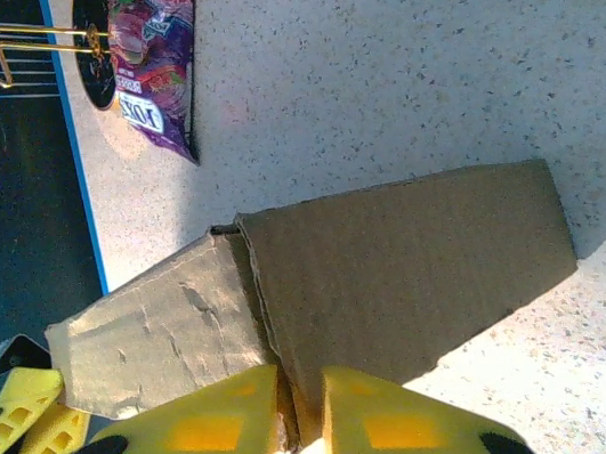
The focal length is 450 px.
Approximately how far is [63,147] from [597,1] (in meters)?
0.77

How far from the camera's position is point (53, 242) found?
73.2 cm

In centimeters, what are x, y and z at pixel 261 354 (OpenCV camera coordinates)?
(-0.9, 2.7, 9.6)

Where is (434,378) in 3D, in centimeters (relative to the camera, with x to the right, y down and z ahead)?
(7.7, 8.9, 26.4)

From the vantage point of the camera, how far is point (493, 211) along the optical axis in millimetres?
159

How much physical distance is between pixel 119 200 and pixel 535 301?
533 millimetres

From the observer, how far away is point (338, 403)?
7.4 cm

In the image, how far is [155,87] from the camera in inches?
15.08

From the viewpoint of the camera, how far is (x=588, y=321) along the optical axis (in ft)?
0.64

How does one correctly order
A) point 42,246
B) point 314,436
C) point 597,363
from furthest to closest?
point 42,246 → point 597,363 → point 314,436

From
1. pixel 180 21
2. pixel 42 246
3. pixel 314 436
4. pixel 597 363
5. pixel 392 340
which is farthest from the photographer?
pixel 42 246

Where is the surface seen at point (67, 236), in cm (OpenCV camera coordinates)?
(-39.9, 1.6, 74.7)

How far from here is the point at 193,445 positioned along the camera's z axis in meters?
0.07

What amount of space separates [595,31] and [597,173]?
0.06 m

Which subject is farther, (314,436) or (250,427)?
(314,436)

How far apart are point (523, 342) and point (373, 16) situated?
0.611 ft

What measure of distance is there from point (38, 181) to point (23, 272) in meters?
0.15

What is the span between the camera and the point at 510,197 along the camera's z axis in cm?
16.8

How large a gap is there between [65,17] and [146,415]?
0.71 meters

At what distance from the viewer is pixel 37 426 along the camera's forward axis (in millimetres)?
290

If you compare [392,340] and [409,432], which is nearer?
[409,432]

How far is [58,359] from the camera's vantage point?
0.926 ft
